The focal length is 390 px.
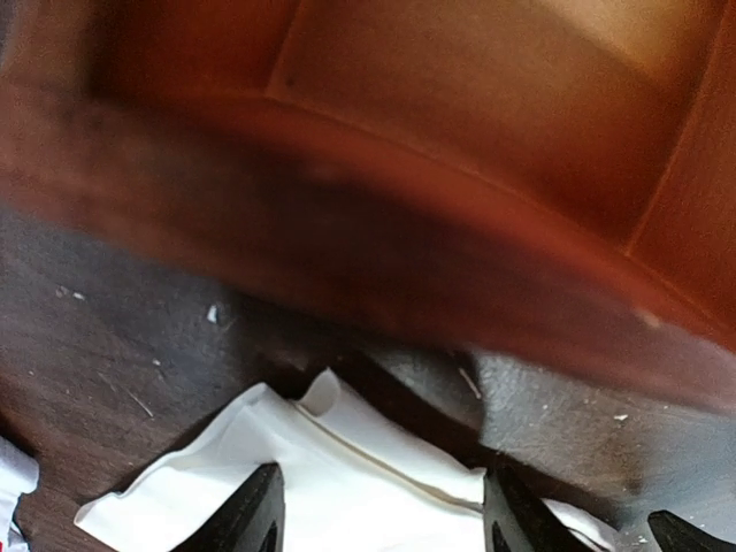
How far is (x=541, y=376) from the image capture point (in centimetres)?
9.1

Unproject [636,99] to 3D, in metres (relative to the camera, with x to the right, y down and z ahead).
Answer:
(0.050, -0.036, 0.057)

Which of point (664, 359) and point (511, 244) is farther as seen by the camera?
point (664, 359)

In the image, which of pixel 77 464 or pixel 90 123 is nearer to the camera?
pixel 90 123

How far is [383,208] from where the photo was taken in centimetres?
6.8

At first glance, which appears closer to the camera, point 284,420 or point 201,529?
point 201,529

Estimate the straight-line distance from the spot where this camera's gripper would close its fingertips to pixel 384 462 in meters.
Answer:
0.006

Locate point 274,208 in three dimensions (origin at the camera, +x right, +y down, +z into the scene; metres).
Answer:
(-0.019, -0.014, 0.066)

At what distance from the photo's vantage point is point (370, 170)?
65mm

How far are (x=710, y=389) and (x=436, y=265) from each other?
127 mm

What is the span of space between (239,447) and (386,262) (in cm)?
6.1

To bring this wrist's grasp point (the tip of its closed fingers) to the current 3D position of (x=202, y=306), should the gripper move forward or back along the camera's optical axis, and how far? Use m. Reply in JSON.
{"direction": "back", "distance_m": 0.020}

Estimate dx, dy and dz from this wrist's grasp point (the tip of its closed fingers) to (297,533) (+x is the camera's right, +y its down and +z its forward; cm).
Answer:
(-2.9, 3.2, 1.8)

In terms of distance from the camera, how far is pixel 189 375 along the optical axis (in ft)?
0.267

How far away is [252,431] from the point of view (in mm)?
86

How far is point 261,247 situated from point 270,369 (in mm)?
29

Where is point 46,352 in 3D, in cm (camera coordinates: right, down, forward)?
(-8.8, 1.7, 7.5)

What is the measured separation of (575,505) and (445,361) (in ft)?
0.355

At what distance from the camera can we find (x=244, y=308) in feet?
0.245

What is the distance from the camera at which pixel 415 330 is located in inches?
3.17

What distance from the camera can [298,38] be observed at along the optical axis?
0.165 feet

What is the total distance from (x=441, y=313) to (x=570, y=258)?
0.101 feet

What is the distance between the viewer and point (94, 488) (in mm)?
103

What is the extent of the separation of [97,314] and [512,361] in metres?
0.098

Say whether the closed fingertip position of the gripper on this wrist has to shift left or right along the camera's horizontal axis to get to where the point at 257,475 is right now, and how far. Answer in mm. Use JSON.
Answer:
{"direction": "left", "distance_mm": 31}
